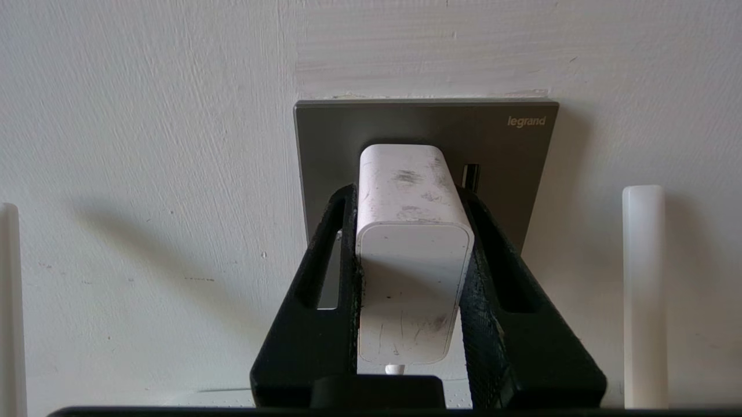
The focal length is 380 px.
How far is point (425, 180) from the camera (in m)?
0.112
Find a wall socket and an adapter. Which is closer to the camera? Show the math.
Wall socket: at (426, 124), depth ≈ 12.9 cm
Adapter: at (412, 231), depth ≈ 9.4 cm
Comparison: 9.4 < 12.9
Answer: adapter
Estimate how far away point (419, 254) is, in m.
0.098
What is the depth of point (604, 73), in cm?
13.2
